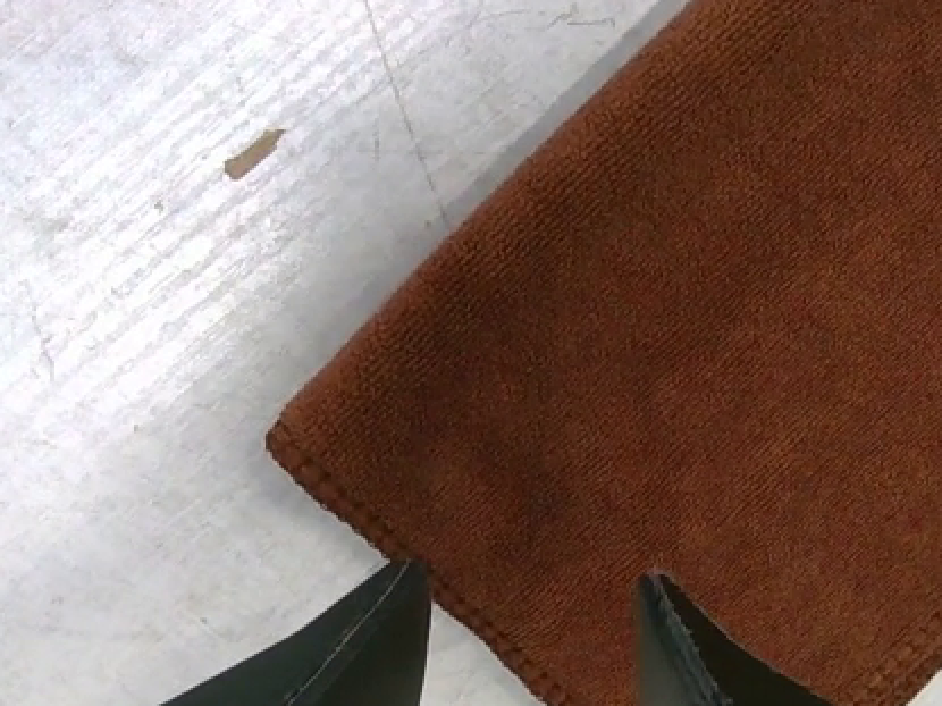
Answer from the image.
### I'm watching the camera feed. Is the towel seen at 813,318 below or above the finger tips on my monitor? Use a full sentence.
The towel seen at 813,318 appears above the finger tips in the picture.

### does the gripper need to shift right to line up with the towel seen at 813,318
yes

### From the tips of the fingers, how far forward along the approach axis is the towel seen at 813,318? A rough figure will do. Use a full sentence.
The along-axis distance from the fingertips to the towel seen at 813,318 works out to 0.06 m.

